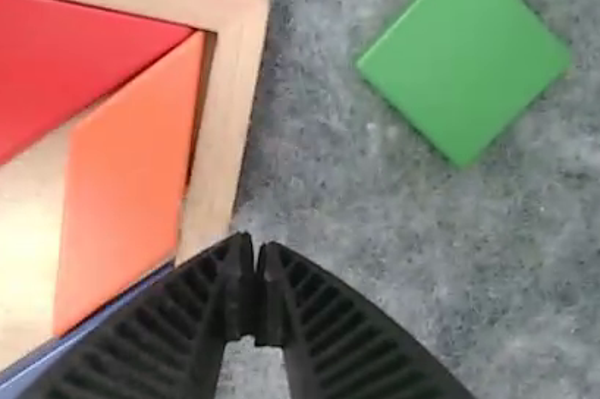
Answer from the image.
Quick check: the green square near (467, 56) wider than 2 in?
a) Yes
b) No
=> b
What distance separates the green square near (467, 56) from the camera?
a) 2 in
b) 1 in
c) 6 in
d) 3 in
=> c
